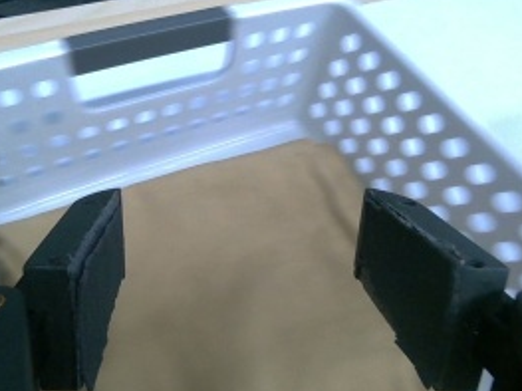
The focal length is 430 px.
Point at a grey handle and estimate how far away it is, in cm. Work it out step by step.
Position in the image: (118, 46)
Edges: (73, 56), (230, 23)
Size in pixels = √((230 − 73)² + (56 − 23)²) = 160 px
Physical size ≈ 7.4 cm
Distance = focal length × physical size / size in pixels = 430 × 7.4 / 160 = 19.9 cm
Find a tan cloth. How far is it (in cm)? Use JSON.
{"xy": [253, 346], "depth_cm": 17.9}
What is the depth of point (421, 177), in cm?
20.4
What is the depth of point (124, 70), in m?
0.293
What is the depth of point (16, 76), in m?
0.173
